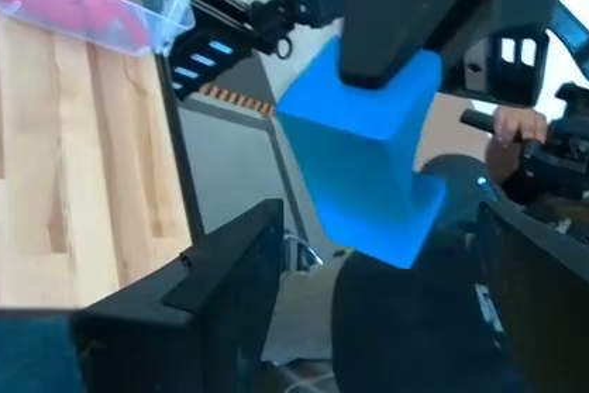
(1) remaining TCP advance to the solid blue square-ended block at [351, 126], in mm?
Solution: 6
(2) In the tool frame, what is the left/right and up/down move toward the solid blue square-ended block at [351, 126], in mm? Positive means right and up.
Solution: (-9, 22)
